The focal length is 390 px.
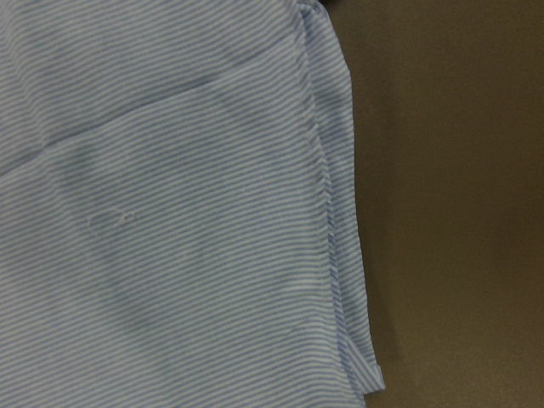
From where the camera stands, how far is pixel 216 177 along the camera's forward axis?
17.0 cm

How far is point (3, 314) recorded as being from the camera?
177 millimetres

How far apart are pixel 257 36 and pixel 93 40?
7.0 centimetres

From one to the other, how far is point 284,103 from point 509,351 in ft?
0.499

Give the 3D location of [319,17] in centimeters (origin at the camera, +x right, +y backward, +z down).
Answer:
(2.0, -16.7, -7.9)

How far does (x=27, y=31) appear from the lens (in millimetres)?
168

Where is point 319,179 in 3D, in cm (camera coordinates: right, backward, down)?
(2.0, -16.7, -1.0)

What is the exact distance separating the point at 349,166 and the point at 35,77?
14.4cm

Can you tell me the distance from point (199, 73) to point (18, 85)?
82 mm

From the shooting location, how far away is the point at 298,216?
0.170 m

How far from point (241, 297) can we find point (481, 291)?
10.9 centimetres

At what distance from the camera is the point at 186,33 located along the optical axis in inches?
6.49

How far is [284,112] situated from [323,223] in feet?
0.162

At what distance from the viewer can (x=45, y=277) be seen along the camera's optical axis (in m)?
0.177

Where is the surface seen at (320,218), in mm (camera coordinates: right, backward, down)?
(20, -168, 7)

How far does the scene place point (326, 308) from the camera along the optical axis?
0.545 ft

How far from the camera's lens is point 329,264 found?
0.170 m

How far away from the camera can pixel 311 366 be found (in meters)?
0.168
